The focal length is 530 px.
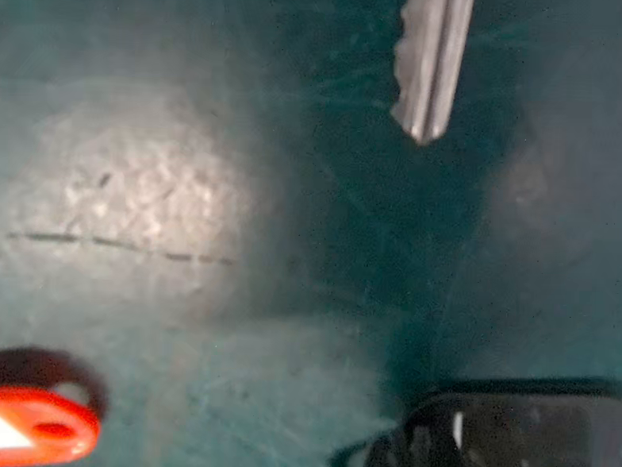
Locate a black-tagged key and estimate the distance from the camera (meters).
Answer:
[541,454], 0.105 meters

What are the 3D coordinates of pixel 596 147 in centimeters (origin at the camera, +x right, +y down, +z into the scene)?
(4.3, -1.2, 7.4)

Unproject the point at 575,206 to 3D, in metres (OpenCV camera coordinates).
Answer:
(0.042, -0.004, 0.079)

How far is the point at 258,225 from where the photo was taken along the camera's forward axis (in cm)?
8.4

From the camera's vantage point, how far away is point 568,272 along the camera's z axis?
3.36 inches

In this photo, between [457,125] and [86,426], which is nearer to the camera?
[457,125]

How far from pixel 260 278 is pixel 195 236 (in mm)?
12

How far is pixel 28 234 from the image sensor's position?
87mm

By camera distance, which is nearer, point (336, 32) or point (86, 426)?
point (336, 32)

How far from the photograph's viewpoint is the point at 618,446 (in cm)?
10.4

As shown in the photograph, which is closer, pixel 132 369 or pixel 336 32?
pixel 336 32

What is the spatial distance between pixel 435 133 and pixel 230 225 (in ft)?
0.111

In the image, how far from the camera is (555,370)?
3.82 inches

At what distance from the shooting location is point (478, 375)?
0.323ft

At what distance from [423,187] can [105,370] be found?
64 mm

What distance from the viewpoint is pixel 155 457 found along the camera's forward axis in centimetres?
11.5

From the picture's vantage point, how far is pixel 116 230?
0.086m
